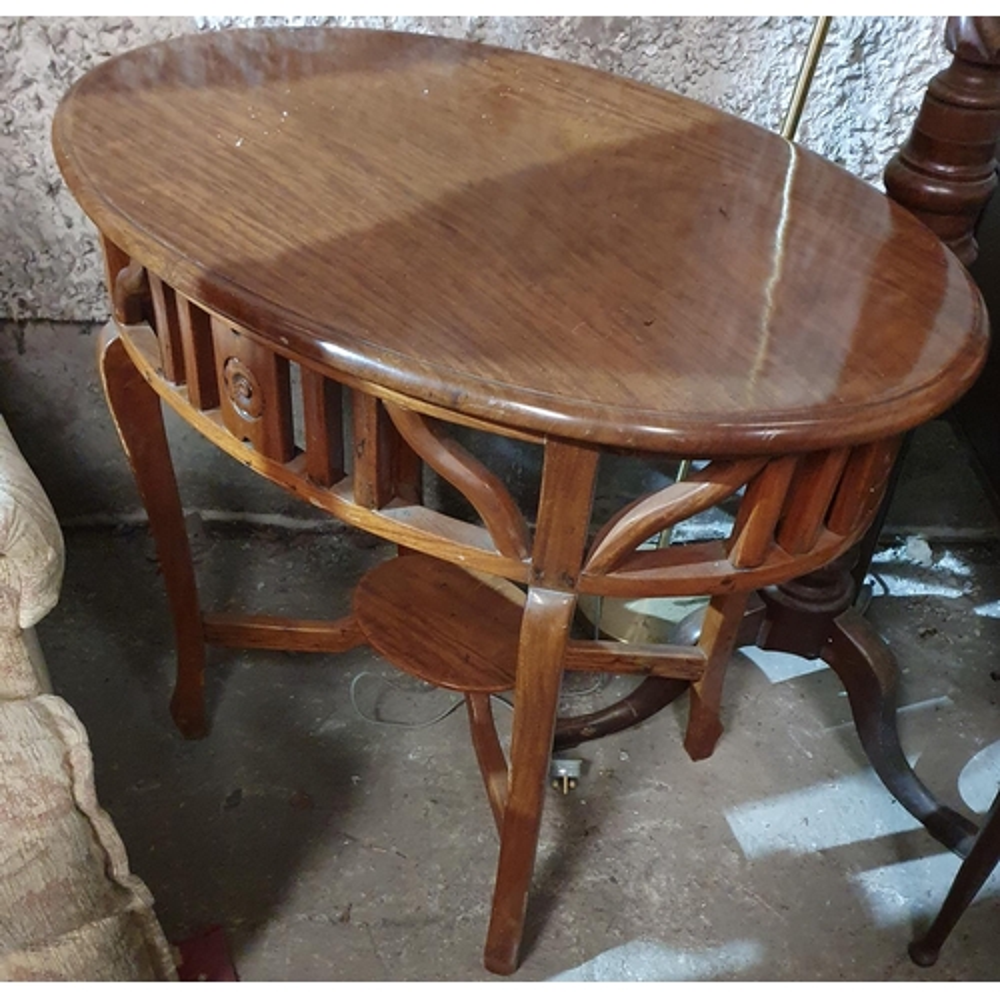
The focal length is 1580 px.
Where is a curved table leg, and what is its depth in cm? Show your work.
Location: (163, 521)
Opposite edges: (111, 325), (203, 733)
Size in the image = √((203 - 111)² + (733 - 325)²) = 418 px
True size ≈ 48.3 cm
Depth = focal length · true size / size in the image = 1580 · 48.3 / 418 = 182.6 cm
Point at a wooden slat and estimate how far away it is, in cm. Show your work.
Location: (335, 497)
Opposite edges: (123, 341), (527, 581)
Size in the image = √((527 - 123)² + (581 - 341)²) = 470 px
True size ≈ 43.3 cm
Depth = focal length · true size / size in the image = 1580 · 43.3 / 470 = 145.6 cm
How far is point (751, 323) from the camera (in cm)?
139.5
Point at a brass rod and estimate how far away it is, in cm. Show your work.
Location: (805, 79)
Opposite edges: (787, 139), (825, 19)
Size in the image = √((825 - 787)² + (139 - 19)²) = 126 px
True size ≈ 14.0 cm
Depth = focal length · true size / size in the image = 1580 · 14.0 / 126 = 175.6 cm
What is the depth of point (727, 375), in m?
1.339
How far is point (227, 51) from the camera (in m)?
1.708
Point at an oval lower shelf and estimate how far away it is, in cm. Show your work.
Location: (443, 623)
Opposite edges: (359, 587), (517, 655)
Size in the image = √((517 - 359)² + (655 - 587)²) = 172 px
True size ≈ 20.5 cm
Depth = focal length · true size / size in the image = 1580 · 20.5 / 172 = 188.3 cm
